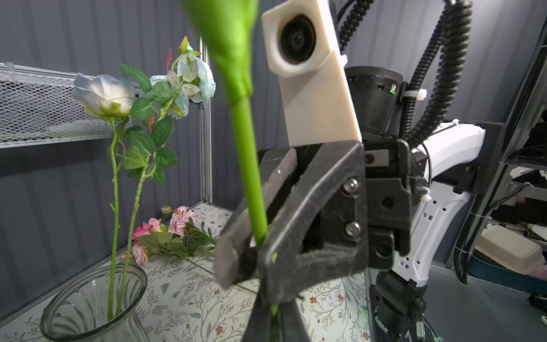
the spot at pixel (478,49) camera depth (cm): 51
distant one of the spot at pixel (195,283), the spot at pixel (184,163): spot at pixel (184,163)
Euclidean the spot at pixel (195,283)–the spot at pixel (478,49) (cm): 95
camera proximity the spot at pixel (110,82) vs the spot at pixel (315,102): spot at pixel (315,102)
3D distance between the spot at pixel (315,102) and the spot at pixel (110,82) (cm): 33
